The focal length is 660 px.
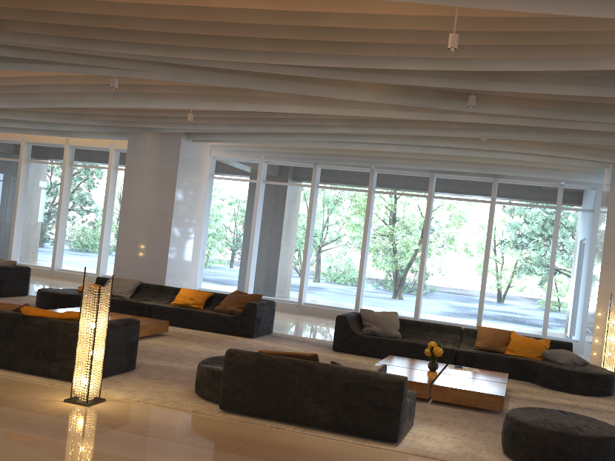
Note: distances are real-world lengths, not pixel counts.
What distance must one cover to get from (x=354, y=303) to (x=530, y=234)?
4228mm

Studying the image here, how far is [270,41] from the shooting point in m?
7.00

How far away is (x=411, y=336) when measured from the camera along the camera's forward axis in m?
10.3

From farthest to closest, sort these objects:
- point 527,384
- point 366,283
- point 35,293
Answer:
point 366,283 > point 35,293 > point 527,384

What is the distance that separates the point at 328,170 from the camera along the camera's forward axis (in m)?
15.5

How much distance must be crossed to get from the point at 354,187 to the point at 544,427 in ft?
34.5

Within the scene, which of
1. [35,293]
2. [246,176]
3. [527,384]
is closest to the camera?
[527,384]

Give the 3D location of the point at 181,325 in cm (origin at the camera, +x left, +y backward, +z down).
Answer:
(207, -1094, 157)

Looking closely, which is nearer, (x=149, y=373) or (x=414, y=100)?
(x=149, y=373)

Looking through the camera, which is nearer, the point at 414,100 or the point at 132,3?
the point at 132,3

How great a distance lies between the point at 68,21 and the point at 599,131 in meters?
6.80

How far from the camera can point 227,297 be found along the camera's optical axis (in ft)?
37.3

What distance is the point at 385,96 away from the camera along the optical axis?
8168 mm

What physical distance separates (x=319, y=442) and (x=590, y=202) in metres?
10.4

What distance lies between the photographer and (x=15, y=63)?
920 centimetres

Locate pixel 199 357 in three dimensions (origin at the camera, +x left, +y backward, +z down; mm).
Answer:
(1381, -8493, 1634)

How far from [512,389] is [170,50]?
5.95 meters

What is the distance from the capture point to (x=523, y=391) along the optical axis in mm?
8390

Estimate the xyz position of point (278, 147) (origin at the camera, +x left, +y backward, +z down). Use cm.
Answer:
(65, -1528, -192)

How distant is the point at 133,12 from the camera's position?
698cm

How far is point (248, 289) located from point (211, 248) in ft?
4.88

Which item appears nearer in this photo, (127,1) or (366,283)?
(127,1)

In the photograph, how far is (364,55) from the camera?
6.70 m
